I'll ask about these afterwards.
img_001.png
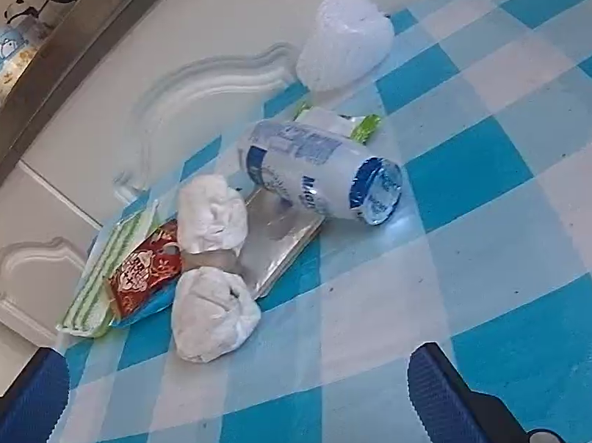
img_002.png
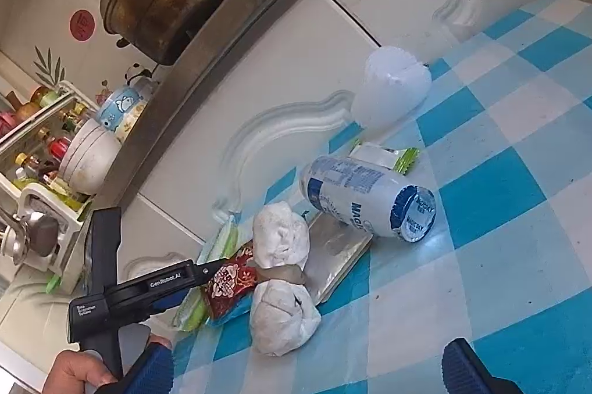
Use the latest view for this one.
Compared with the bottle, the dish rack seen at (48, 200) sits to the left in the photo.
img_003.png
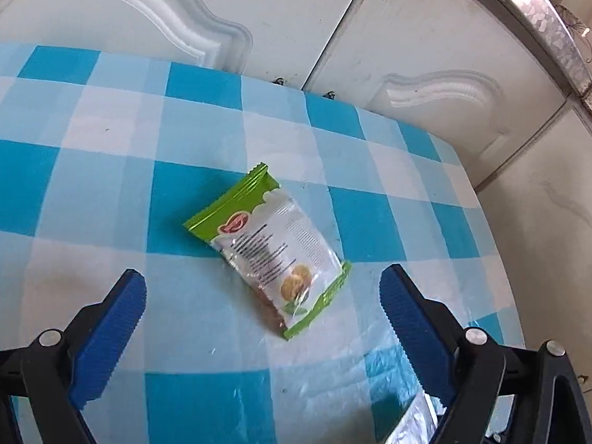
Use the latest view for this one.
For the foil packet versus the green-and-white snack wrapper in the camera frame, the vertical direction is down.
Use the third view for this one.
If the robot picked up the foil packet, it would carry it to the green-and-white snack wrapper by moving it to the left in the frame.
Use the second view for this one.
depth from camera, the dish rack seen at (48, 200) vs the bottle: farther
